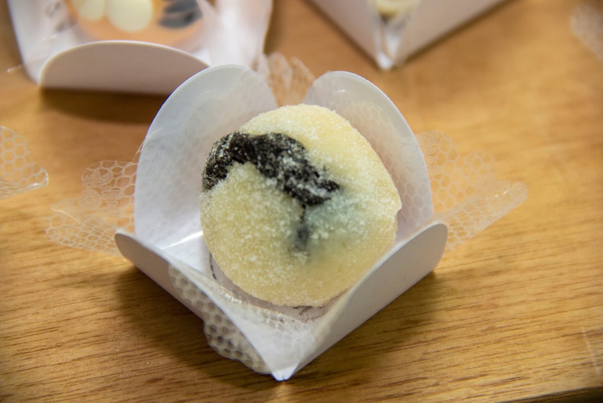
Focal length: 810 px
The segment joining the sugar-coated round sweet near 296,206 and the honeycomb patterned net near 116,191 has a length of 3cm.
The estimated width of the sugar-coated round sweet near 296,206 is 3cm.
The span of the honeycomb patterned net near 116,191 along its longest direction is 8cm.
